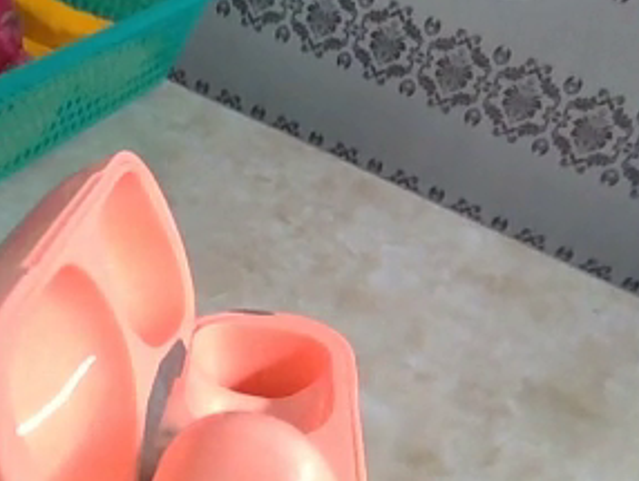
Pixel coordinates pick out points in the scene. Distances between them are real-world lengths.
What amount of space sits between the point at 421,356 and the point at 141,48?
0.284 m

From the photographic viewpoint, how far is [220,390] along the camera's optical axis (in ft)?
0.315

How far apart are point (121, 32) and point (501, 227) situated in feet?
1.274

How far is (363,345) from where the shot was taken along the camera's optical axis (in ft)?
1.748

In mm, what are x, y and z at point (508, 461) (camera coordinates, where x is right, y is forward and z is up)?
(103, 491, -122)

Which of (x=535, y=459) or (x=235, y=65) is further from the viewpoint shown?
(x=235, y=65)

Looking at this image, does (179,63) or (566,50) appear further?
(179,63)

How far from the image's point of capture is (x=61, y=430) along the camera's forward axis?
6.4 cm

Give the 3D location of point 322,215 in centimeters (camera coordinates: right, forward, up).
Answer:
(0.1, 63.8, 1.7)

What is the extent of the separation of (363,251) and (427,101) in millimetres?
198

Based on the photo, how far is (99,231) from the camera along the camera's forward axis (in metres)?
0.081

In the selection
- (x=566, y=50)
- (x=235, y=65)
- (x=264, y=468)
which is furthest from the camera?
(x=235, y=65)

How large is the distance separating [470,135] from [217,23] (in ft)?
0.801

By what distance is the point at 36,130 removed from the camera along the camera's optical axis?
21.24 inches

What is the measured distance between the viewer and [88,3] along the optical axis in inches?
28.69

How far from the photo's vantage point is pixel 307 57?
2.556 ft

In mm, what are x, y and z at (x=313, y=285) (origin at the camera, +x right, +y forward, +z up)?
(-5, 567, -29)

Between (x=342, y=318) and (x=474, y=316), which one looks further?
(x=474, y=316)

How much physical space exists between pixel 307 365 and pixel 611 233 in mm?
697

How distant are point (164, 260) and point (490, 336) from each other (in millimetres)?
506

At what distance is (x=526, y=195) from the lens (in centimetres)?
76.6

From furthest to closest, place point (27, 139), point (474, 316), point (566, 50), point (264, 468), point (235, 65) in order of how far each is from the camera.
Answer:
point (235, 65), point (566, 50), point (474, 316), point (27, 139), point (264, 468)

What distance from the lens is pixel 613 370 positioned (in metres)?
0.595
